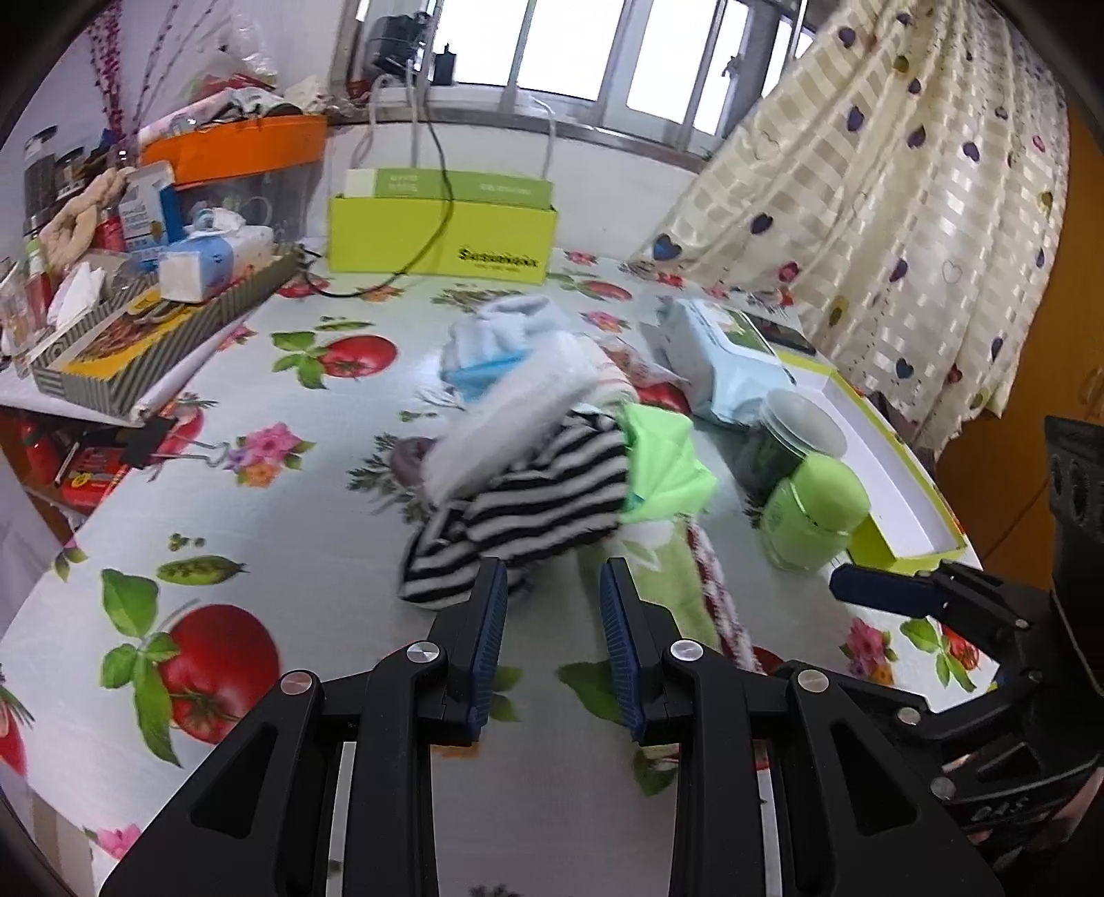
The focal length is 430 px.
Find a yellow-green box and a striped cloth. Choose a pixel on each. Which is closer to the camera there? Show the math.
Yellow-green box: at (377, 234), depth ~ 41.4 cm
Striped cloth: at (561, 499), depth ~ 16.4 cm
Compare the depths: 16.4 < 41.4
Closer to the camera: striped cloth
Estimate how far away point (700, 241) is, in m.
0.589
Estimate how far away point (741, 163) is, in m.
0.501
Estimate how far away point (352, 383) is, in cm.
28.0
